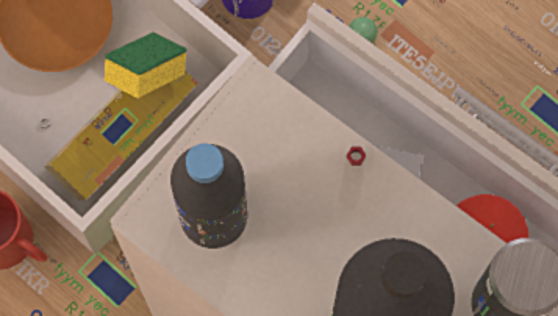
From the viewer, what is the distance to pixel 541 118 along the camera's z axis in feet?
5.92

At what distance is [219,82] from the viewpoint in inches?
66.61

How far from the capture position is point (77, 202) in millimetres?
1768

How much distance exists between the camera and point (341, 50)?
1.37 meters

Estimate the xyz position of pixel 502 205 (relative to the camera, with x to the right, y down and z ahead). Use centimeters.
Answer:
(21.5, 4.6, 133.7)

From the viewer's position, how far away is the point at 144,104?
1727mm

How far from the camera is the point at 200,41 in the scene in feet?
5.84

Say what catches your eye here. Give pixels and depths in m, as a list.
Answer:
- bowl (53, 17): 1.839 m
- can (519, 288): 1.150 m

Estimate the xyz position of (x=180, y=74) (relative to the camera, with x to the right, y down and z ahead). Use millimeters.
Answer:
(-121, -103, 1712)

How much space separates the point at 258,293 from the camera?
1.27 meters

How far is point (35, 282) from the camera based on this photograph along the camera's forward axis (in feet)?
5.71
